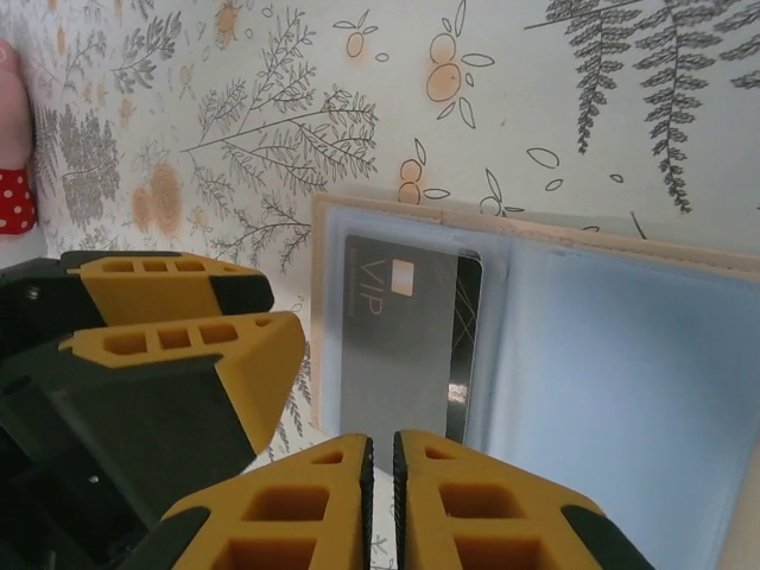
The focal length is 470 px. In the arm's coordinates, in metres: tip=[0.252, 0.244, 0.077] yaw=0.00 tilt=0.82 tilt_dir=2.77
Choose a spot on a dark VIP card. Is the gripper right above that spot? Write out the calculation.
Dark VIP card: pixel (410, 327)
Where the gripper would land: (536, 369)
Offset right in the picture ~ -0.048 m
Offset up in the picture ~ 0.003 m
Picture right, in the arm's axes = (cos(yaw), sin(yaw)) = (cos(0.00), sin(0.00)) = (1.000, 0.000)
Picture up, in the arm's axes = (-sin(yaw), cos(yaw)) = (0.000, 1.000)
Move = offset right * picture right + offset up * picture up = -0.048 * (1.000, 0.000) + 0.003 * (0.000, 1.000) = (-0.048, 0.003) m
New position = tip + move = (0.252, 0.244) + (-0.048, 0.003) = (0.204, 0.247) m
Distance to move = sqrt((-0.048)**2 + 0.003**2) = 0.048 m
Lined up (within 0.02 m)? 0.048 >= 0.02, so no
